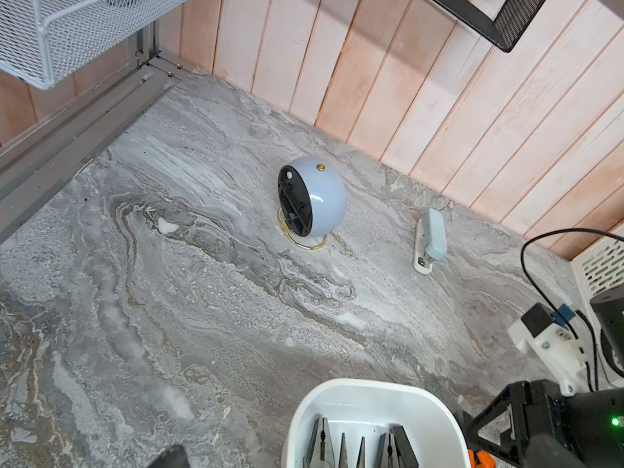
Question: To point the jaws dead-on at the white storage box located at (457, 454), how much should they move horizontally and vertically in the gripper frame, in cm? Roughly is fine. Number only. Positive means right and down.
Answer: [9, 20]

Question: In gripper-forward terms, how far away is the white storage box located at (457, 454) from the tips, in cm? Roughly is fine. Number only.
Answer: 14

